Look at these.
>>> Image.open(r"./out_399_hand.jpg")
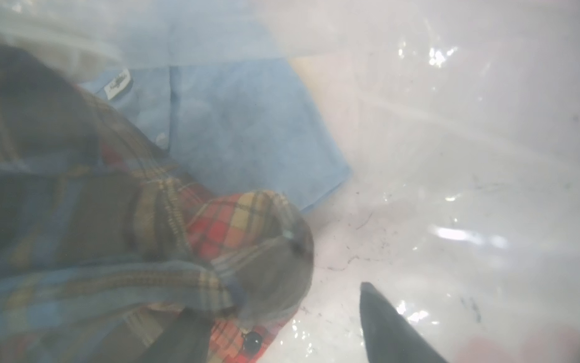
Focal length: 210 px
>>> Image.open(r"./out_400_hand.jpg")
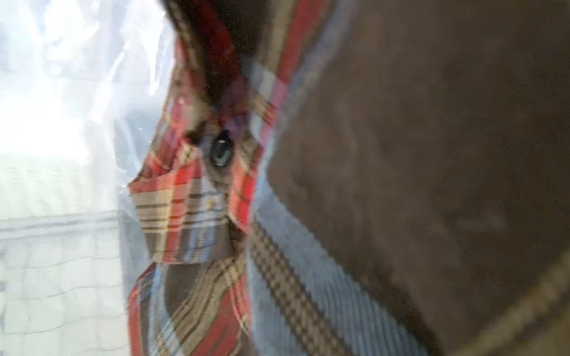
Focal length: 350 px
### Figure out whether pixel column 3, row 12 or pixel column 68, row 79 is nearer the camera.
Pixel column 3, row 12.

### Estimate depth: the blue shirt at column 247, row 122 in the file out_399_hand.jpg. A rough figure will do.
~7 inches.

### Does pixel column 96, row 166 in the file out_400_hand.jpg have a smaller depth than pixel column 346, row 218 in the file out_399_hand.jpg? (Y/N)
N.

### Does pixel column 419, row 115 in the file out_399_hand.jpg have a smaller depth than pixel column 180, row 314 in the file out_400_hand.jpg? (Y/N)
Y.

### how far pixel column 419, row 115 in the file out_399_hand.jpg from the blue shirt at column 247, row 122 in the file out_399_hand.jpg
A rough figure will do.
~5 inches.

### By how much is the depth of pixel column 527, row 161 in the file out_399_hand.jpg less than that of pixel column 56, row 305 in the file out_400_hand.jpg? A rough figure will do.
23 inches.

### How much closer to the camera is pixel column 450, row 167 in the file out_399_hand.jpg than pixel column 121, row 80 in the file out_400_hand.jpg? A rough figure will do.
15 inches.

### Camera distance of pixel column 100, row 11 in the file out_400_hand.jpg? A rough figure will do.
~17 inches.

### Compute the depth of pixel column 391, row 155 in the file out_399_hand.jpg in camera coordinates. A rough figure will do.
~6 inches.

